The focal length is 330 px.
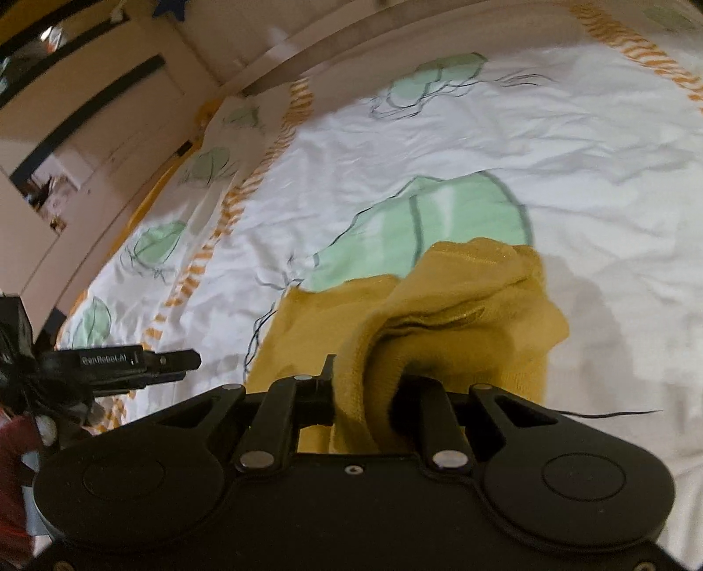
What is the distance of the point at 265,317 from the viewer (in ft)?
1.15

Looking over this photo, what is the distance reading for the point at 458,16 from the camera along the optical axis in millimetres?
609

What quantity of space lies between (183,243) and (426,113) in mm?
551

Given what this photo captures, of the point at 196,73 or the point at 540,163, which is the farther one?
the point at 196,73

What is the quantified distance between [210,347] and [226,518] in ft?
1.17

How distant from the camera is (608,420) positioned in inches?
4.93

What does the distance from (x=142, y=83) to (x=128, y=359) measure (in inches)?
45.91

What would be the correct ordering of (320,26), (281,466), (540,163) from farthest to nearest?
1. (320,26)
2. (540,163)
3. (281,466)

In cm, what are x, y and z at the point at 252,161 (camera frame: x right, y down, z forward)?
(-25.3, -31.2, 73.5)

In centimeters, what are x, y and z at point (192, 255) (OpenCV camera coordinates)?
(-32.3, -6.7, 59.4)

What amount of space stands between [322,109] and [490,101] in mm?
519

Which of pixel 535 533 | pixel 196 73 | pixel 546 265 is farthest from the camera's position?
pixel 196 73

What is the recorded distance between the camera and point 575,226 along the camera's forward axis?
203 millimetres

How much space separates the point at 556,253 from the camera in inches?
8.13

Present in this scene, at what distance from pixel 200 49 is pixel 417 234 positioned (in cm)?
126.8

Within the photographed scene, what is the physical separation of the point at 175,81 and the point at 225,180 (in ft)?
2.20

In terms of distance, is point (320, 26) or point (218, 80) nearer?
point (320, 26)

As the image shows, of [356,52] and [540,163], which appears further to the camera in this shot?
[356,52]

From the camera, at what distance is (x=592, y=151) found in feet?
0.76

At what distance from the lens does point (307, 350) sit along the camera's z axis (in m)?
0.28

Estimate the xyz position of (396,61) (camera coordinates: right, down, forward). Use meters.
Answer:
(0.103, -0.576, 0.682)

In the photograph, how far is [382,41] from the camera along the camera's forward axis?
29.33 inches

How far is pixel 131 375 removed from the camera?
184 millimetres
